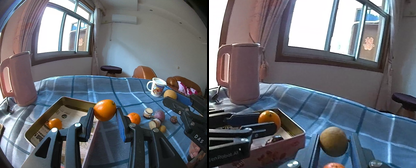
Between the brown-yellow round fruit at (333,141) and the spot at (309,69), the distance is 1.4 m.
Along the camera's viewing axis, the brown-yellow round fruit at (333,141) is 0.1 m out.
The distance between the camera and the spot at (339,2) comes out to 1.5 m.
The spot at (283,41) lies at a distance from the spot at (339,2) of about 0.9 m.
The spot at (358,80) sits 2.0 m from the camera.
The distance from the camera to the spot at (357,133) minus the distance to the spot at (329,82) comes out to -1.3 m.
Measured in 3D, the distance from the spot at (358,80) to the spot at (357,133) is 1.7 m.
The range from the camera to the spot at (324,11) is 1.5 m.
